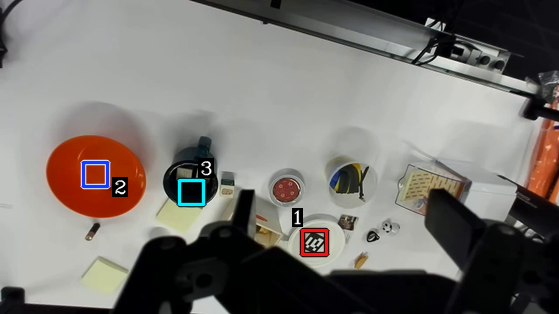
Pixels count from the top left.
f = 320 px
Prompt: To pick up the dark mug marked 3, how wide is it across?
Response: Approx. 99 mm

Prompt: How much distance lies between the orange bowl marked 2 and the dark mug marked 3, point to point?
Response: Approx. 203 mm

